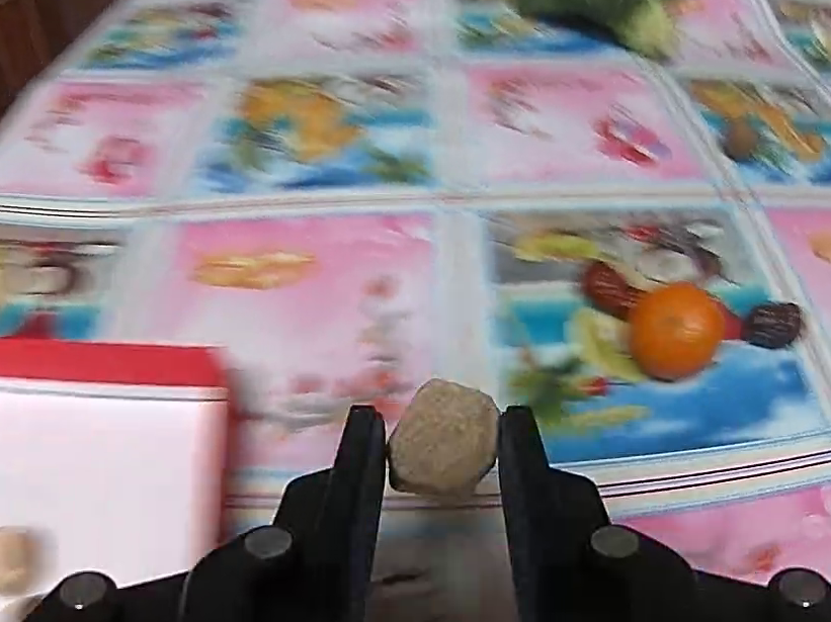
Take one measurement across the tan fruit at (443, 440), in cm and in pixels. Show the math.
Actual size ≈ 2.3 cm
Endpoints: (435, 497), (453, 381)
Size in pixels = √((453 - 435)² + (497 - 381)²) = 117 px
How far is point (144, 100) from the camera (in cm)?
35.6
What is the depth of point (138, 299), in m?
0.240
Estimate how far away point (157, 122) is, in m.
0.338
